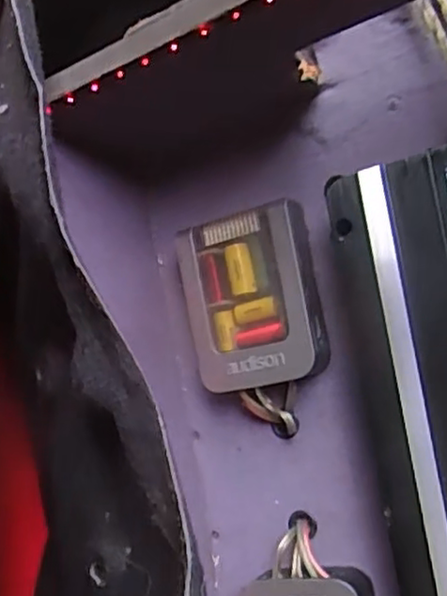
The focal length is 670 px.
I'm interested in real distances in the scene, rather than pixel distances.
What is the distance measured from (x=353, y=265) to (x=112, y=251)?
0.181 metres

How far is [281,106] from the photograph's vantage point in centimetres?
49.4

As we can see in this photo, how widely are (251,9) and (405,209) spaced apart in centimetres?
14.5

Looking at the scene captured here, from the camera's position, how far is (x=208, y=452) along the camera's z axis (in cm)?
51.6

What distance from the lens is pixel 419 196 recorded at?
0.410 meters

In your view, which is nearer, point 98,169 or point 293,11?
point 293,11

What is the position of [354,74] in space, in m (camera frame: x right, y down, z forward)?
(0.091, -0.154, 0.481)

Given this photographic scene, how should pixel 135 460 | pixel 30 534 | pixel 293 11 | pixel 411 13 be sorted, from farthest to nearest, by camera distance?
1. pixel 30 534
2. pixel 411 13
3. pixel 293 11
4. pixel 135 460

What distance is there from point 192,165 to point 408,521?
30.9 centimetres

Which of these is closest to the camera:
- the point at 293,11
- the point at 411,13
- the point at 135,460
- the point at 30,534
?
the point at 135,460

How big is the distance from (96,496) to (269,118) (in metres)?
0.301

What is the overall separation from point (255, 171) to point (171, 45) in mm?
144

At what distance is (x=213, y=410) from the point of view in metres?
0.516

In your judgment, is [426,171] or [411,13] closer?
[426,171]

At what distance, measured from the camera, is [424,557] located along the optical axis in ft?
1.356

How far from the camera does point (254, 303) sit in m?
0.480

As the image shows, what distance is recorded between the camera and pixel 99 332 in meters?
0.292

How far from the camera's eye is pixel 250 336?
0.478 meters

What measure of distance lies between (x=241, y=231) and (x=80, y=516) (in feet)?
0.732

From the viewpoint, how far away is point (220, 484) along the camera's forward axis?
50.9 centimetres

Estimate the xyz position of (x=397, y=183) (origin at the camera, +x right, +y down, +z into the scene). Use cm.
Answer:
(10.6, -6.8, 41.5)

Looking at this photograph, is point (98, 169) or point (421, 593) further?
point (98, 169)

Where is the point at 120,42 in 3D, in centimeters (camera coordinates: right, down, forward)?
(-6.0, -14.8, 40.4)
